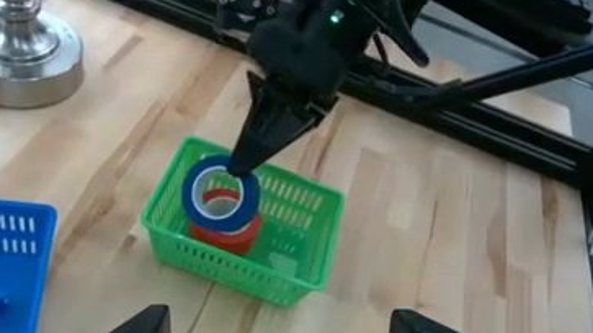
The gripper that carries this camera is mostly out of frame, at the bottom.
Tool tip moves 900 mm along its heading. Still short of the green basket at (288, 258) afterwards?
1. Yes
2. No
2
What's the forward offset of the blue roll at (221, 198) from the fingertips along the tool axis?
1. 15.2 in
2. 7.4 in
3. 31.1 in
1
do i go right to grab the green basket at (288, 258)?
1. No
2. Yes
2
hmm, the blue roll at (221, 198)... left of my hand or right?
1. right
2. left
2
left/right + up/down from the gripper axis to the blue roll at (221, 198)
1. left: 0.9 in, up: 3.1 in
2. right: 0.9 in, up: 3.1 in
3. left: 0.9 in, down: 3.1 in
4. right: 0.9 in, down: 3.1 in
3
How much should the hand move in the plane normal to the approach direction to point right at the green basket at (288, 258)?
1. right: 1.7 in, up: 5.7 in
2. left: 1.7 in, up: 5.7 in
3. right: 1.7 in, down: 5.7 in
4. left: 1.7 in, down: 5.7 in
3
